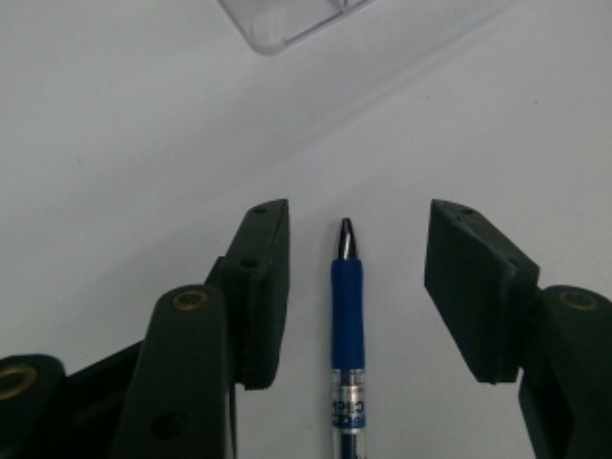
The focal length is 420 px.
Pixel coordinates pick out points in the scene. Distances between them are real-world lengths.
The estimated distance from point [320, 186] to point [226, 362] is 11.1 cm.
Going straight from point [218, 238] to point [186, 60] covers 7.6 cm.
Measured from the camera, point [104, 77] is 16.9 cm away.
The z-distance from the camera to point [301, 335] is 15.3 cm.
